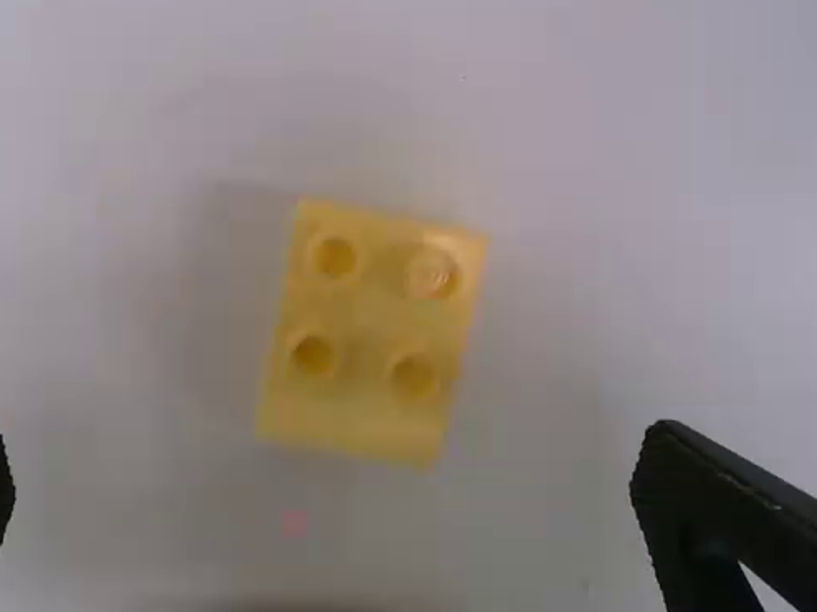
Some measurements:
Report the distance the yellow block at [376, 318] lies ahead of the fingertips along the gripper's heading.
1.8cm
